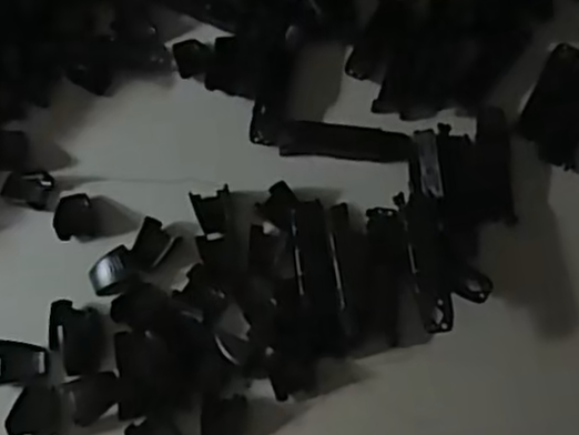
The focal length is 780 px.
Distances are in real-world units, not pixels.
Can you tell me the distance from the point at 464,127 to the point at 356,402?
0.149 metres

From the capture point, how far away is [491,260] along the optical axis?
1.219 feet

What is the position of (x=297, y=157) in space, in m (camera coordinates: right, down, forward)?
(0.004, -0.030, 0.392)

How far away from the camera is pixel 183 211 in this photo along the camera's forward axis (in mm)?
378

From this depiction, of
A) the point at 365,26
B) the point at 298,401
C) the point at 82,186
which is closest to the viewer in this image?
the point at 298,401

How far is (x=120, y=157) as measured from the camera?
1.290ft

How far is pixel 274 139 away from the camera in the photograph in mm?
396

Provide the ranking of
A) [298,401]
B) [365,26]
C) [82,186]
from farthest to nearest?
[365,26], [82,186], [298,401]

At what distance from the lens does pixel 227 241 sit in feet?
1.225

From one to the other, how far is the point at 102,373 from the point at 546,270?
0.209 metres

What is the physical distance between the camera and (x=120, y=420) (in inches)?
13.41

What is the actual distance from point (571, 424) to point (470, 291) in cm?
7.1

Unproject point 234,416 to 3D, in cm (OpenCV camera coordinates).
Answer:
(-2.4, 8.6, 34.4)

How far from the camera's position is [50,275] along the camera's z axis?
36.6 centimetres

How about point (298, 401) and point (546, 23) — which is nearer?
point (298, 401)

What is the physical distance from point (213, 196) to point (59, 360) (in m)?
0.103

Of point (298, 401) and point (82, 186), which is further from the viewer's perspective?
point (82, 186)

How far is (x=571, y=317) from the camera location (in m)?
0.368

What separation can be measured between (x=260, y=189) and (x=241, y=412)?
0.347 feet

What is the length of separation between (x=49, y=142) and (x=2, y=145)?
23 mm

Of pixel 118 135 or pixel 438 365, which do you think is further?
pixel 118 135

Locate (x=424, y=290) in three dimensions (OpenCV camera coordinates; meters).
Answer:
(0.057, 0.031, 0.337)

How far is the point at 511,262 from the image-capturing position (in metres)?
0.372
